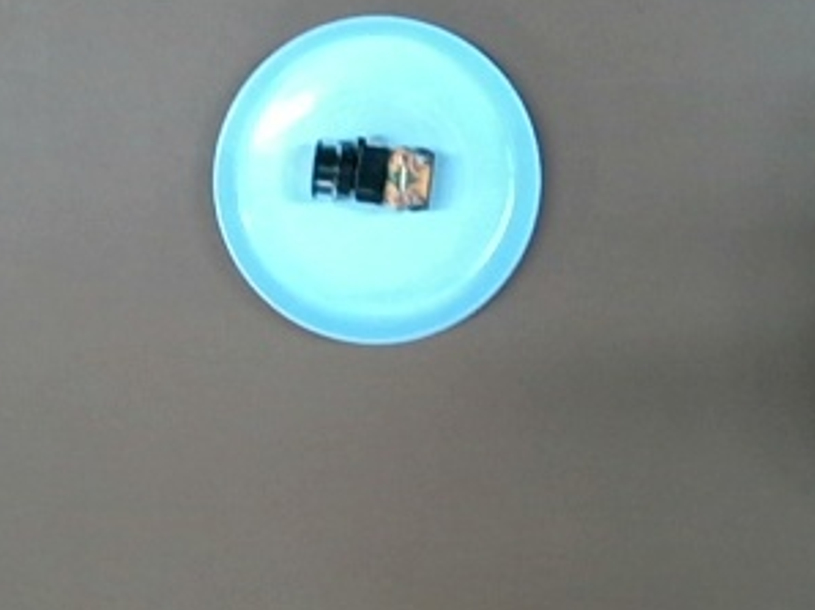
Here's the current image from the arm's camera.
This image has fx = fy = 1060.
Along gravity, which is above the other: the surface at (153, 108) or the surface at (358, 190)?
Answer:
The surface at (358, 190)
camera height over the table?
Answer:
62.3 centimetres
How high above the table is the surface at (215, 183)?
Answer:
1.7 centimetres
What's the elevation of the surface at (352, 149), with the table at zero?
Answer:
2.3 centimetres
